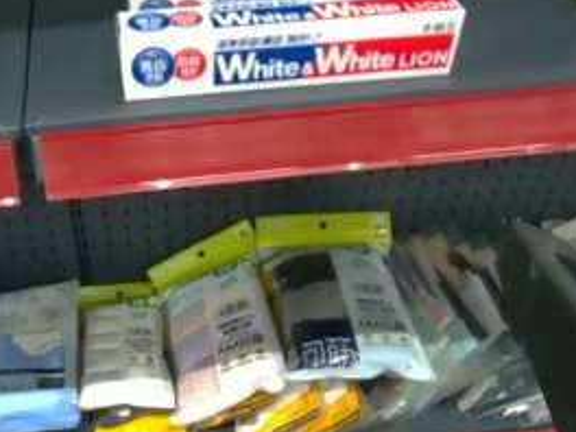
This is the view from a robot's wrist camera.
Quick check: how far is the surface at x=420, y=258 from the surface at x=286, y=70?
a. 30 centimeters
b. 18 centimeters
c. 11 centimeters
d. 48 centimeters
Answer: d. 48 centimeters
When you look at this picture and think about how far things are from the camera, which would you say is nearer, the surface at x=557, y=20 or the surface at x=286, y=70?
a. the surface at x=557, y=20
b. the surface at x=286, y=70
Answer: b. the surface at x=286, y=70
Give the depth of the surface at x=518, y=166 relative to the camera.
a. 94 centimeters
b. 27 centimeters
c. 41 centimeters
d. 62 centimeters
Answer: a. 94 centimeters
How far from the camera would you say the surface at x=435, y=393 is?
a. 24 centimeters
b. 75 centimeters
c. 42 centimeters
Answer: b. 75 centimeters
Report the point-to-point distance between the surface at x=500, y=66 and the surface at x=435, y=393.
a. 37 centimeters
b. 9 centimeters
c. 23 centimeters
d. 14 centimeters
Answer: a. 37 centimeters
